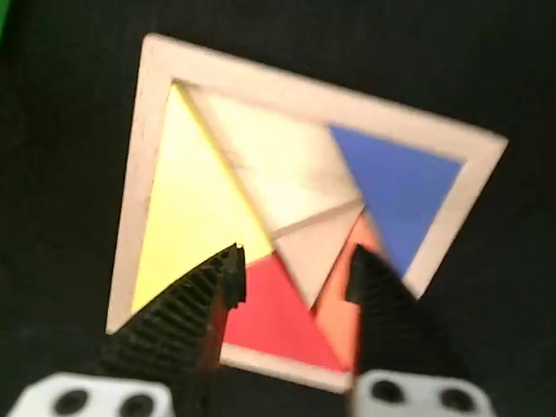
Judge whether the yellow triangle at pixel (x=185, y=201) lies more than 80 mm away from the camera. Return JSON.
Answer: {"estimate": true}
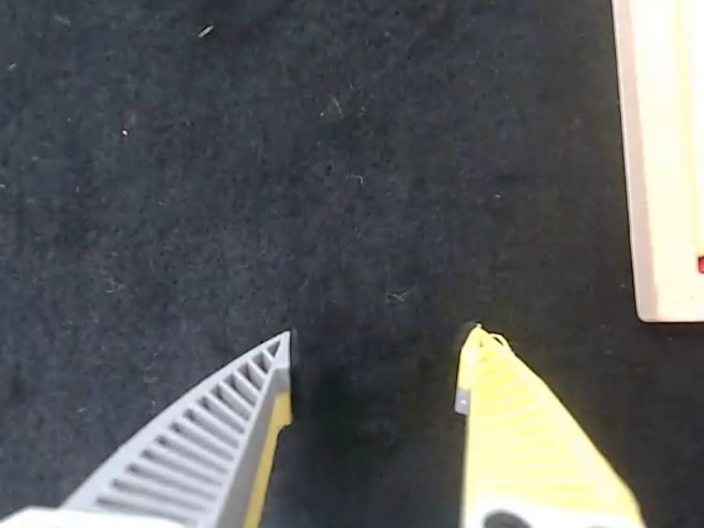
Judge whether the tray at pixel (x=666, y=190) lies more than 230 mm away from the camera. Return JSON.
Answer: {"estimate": false}
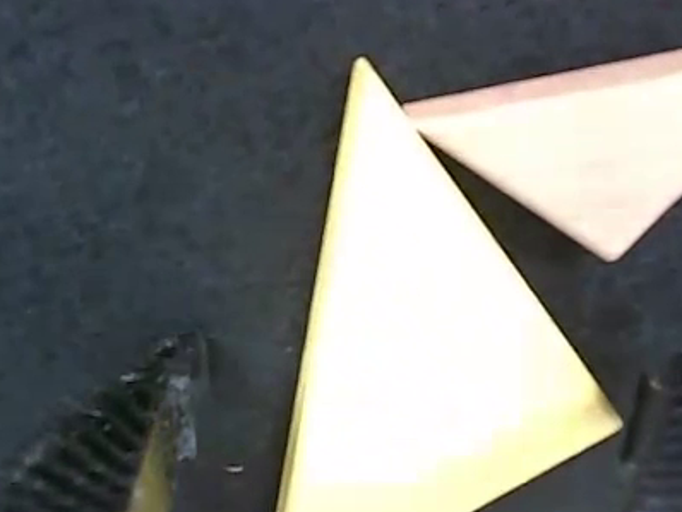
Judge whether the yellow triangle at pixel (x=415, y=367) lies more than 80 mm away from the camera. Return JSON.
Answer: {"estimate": true}
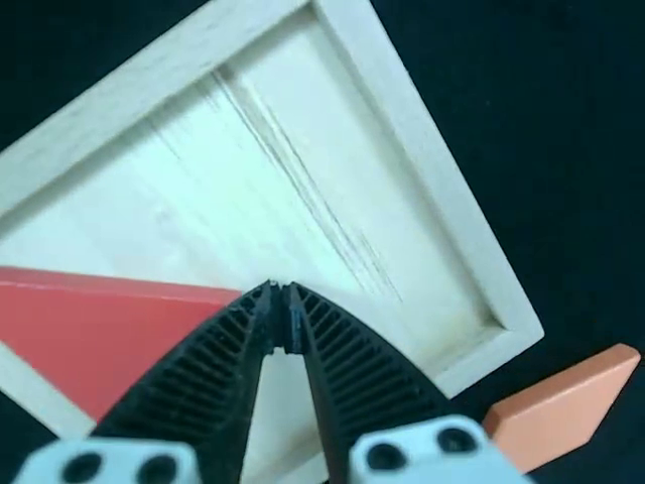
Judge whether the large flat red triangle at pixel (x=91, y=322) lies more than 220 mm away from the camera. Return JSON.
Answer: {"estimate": false}
